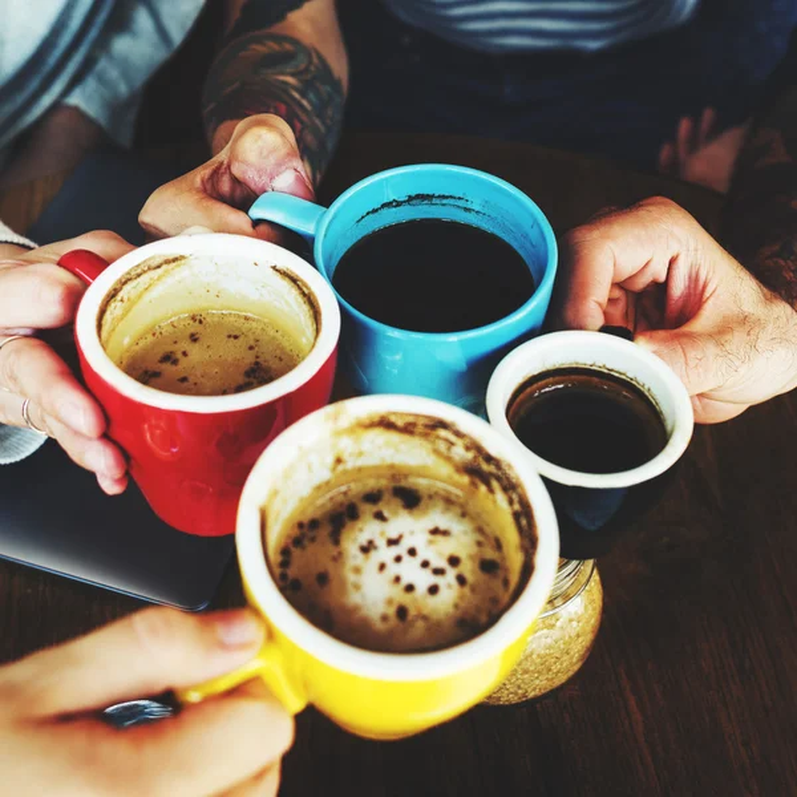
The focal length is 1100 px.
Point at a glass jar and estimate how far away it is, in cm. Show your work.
Location: (557, 635)
Edge pixels: (520, 702), (594, 561)
Apparent size = sqrt((594 - 520)^2 + (702 - 561)^2) = 159 px
Real size: about 6.0 cm
Depth = focal length * real size / apparent size = 1100 * 6.0 / 159 = 41.5 cm
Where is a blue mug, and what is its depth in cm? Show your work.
Location: (407, 203)
Edge pixels: (351, 187), (497, 360)
Apparent size = sqrt((497 - 351)^2 + (360 - 187)^2) = 226 px
Real size: about 8.5 cm
Depth = focal length * real size / apparent size = 1100 * 8.5 / 226 = 41.4 cm
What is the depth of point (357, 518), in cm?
36.2
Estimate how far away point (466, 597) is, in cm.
34.2
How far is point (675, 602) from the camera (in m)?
0.452
